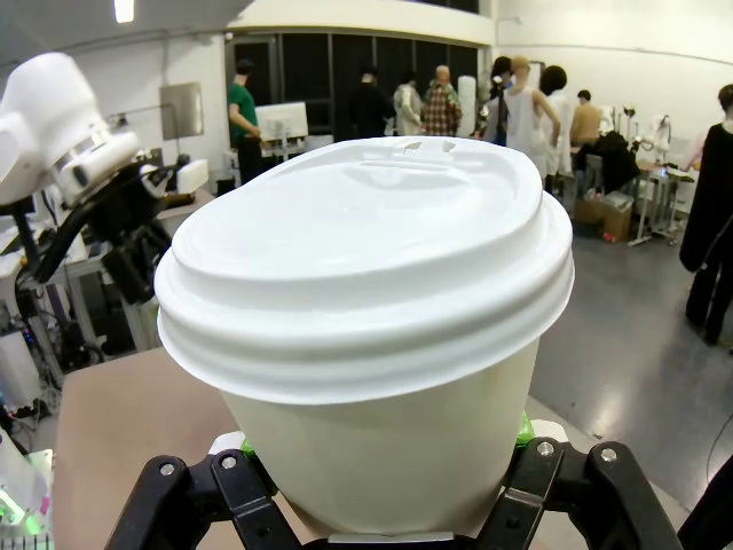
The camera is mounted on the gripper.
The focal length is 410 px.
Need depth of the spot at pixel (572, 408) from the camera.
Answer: ~179.9 cm
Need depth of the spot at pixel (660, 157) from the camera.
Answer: ~376.1 cm
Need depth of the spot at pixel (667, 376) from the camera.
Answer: ~190.3 cm
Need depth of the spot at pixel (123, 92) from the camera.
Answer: ~465.5 cm
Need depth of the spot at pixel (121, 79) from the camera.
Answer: ~457.8 cm
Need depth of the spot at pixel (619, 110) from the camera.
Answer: ~420.3 cm
